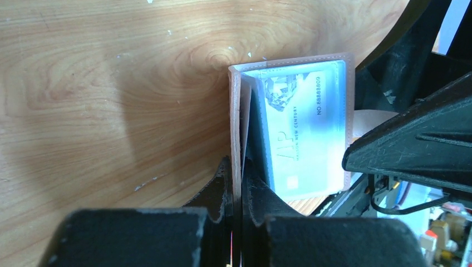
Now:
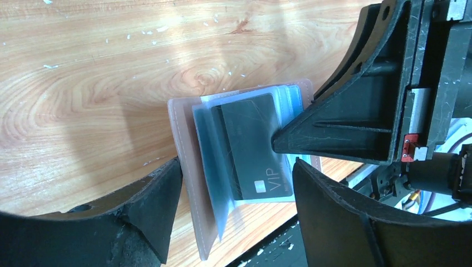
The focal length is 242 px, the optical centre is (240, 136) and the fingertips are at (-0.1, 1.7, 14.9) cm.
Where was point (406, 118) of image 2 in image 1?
out of view
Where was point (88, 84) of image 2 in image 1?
[38, 67]
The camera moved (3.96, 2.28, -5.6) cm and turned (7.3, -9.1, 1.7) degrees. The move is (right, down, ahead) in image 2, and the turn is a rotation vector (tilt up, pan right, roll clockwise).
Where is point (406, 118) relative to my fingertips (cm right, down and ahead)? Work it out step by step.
Match in image 1: out of view, so can't triangulate
Depth by eye ≈ 14.2 cm
Right of the camera ≈ 9.9 cm
Down from the camera ≈ -1.1 cm
Offset = (right, down, depth) − fingertips = (9.9, -1.1, 14.2) − (-0.1, 1.7, 14.9) = (10.0, -2.8, -0.7) cm
Between the fingers? no
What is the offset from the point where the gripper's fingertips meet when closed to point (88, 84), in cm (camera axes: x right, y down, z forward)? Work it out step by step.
Match in image 1: (38, 67)
Lens distortion: small
Without the rotation = (38, 67) rotated by (-7.3, 9.1, -1.7) degrees = (99, 109)
Parallax in y = 109 − 84 = 25 px
Pixels from centre = 109 − 136 = -27 px
Depth = (focal length × move down − pixels from centre × move ahead) / parallax = (242 × 2.28 − (-27) × (-5.6)) / 25 = (551.76 − 151.2) / 25 = 400.56 / 25 = 16.0 cm
Right of the camera ≈ -10.2 cm
Down from the camera ≈ -3.4 cm
Offset = (right, down, depth) − fingertips = (-10.2, -3.4, 16.0) − (-0.1, 1.7, 14.9) = (-10.1, -5.1, 1.1) cm
Between the fingers? no
